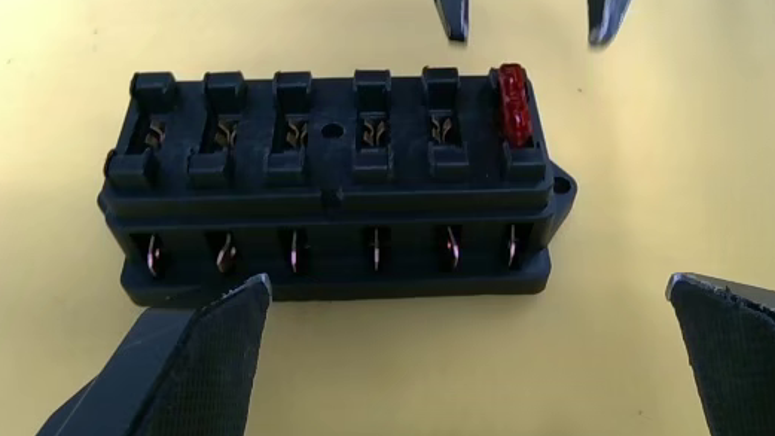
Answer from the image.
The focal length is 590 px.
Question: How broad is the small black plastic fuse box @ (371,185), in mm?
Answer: 51 mm

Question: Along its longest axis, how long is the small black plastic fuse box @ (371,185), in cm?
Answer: 10.1 cm

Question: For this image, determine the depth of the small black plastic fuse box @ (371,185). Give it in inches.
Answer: 4.7 in

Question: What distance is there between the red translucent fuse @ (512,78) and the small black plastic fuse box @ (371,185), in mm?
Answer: 39 mm

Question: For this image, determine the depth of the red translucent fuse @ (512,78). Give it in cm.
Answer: 12.7 cm

